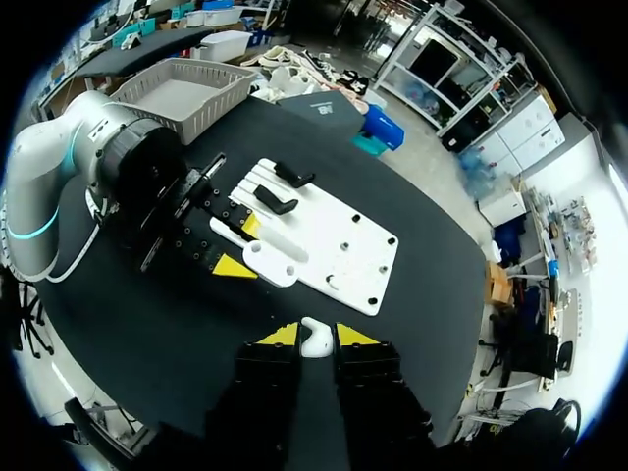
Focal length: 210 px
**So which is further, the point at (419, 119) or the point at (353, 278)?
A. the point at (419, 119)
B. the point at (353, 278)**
A

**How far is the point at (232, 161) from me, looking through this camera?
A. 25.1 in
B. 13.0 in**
B

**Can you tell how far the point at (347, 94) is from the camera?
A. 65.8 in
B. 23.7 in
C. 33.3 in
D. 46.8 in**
C

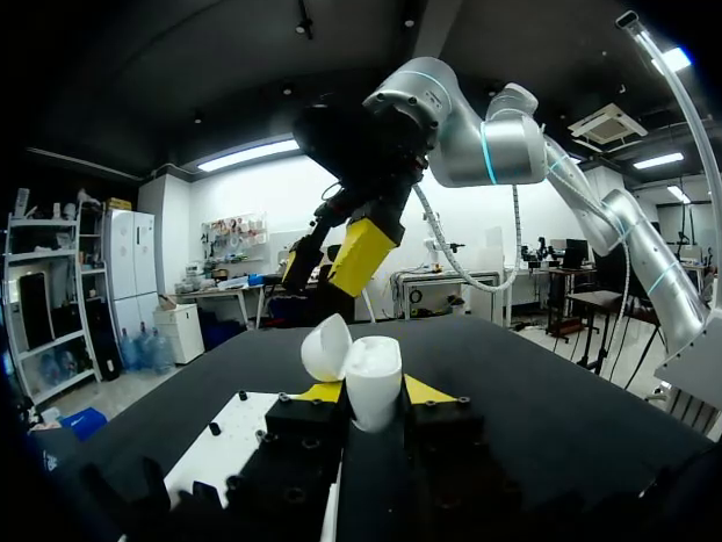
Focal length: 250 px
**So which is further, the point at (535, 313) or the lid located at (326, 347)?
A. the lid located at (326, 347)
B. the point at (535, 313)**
B

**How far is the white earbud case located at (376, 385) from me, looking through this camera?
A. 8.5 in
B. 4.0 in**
B

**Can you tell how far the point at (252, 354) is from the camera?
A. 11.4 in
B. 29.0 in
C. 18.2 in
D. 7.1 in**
C

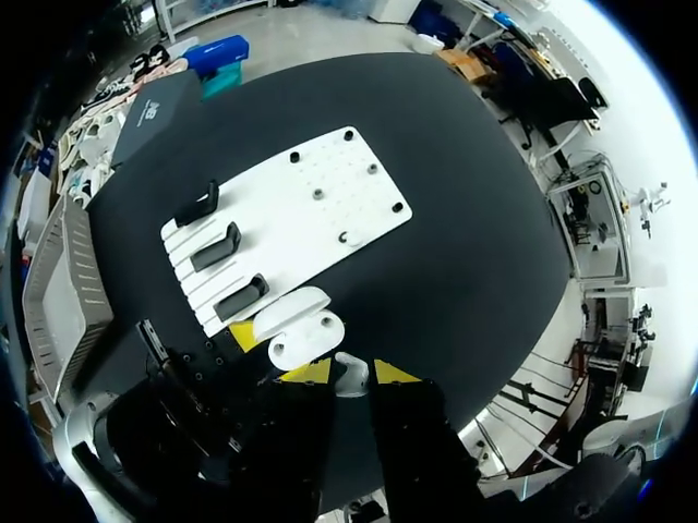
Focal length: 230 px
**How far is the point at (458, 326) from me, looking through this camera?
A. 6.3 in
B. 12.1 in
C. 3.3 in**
B

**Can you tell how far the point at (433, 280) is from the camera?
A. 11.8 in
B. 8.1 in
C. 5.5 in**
A

